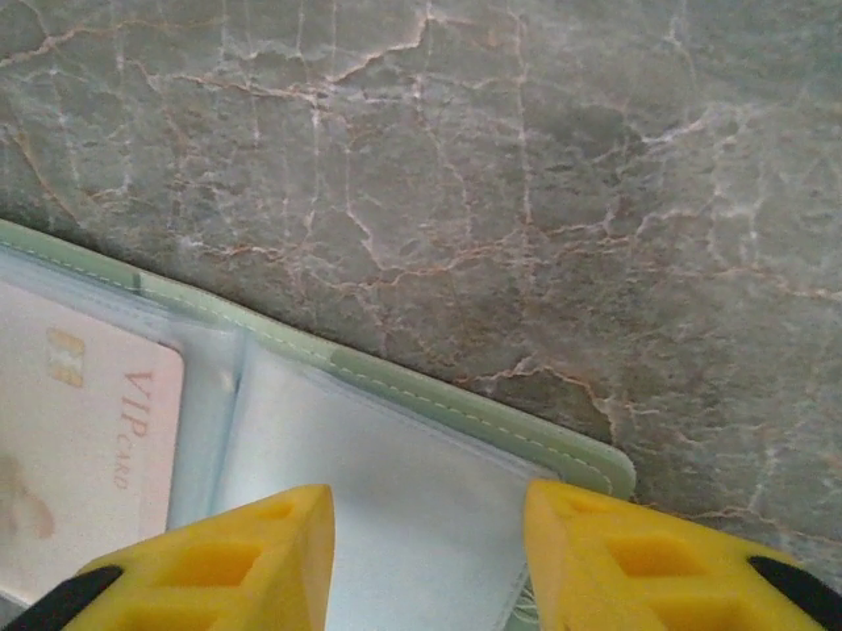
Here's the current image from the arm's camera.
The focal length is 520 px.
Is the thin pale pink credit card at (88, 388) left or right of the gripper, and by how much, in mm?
Around 71 millimeters left.
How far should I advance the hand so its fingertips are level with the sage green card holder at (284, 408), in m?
Something like 0.015 meters.
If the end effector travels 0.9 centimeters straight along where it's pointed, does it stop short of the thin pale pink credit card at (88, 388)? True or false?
True
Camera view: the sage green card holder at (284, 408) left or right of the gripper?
It's left for the sage green card holder at (284, 408).
